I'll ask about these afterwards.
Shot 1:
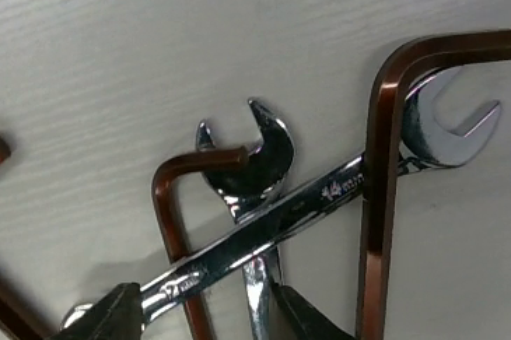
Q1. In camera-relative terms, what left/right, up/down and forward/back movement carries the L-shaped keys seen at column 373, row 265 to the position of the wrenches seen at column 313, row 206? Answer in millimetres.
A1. Left: 19 mm, up: 18 mm and back: 3 mm

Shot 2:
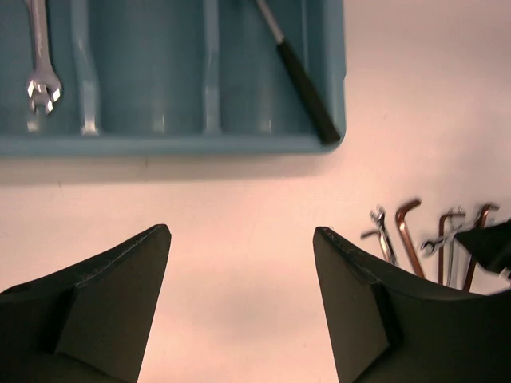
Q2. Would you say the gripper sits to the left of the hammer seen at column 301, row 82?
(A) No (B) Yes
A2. B

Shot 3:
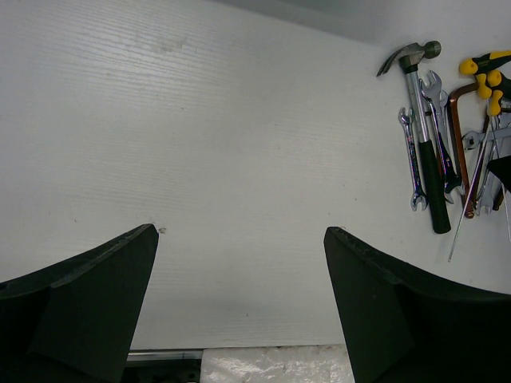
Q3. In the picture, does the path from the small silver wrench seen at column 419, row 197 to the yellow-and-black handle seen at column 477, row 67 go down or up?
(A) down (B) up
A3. B

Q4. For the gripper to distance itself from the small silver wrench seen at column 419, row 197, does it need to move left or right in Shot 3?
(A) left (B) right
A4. A

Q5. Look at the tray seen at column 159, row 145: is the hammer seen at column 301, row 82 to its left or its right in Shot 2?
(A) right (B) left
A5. A

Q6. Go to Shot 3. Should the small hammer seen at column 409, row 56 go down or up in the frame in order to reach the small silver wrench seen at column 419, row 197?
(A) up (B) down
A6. B

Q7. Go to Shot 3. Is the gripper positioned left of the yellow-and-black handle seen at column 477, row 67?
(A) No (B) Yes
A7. B

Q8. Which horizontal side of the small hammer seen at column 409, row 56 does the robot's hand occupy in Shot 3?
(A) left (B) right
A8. A

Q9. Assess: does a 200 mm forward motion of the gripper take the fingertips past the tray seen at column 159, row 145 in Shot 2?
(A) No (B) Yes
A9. B

